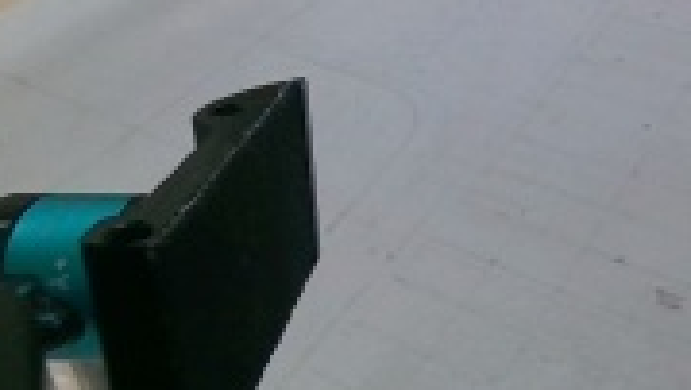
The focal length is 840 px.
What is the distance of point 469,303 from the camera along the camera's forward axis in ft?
0.852

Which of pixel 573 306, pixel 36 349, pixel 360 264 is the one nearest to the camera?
pixel 36 349

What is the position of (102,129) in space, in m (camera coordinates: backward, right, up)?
(-0.350, -0.091, 0.027)

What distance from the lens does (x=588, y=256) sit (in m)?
0.265

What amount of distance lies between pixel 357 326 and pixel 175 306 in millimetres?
188

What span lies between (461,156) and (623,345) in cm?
9.8

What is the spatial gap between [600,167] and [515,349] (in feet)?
0.276

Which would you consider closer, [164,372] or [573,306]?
[164,372]

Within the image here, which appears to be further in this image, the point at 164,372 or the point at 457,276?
the point at 457,276

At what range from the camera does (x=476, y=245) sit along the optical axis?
0.276m

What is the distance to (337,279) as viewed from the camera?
0.902 feet

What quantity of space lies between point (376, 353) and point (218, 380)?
17.2 centimetres

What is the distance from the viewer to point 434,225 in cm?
28.5

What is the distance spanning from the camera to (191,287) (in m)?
0.079

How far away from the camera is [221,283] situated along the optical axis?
0.084 m

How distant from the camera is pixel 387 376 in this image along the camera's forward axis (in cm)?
24.6

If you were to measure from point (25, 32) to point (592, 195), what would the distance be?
27.2 centimetres

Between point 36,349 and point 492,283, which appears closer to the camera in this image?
point 36,349

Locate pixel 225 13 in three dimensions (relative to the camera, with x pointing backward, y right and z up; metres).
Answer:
(-0.406, -0.055, 0.086)

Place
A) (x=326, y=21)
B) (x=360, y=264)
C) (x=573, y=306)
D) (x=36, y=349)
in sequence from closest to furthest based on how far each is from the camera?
(x=36, y=349) < (x=573, y=306) < (x=360, y=264) < (x=326, y=21)

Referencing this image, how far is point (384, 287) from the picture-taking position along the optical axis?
0.269 meters

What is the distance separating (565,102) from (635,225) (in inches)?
2.81

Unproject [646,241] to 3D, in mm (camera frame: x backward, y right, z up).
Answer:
(-266, 98, -16)
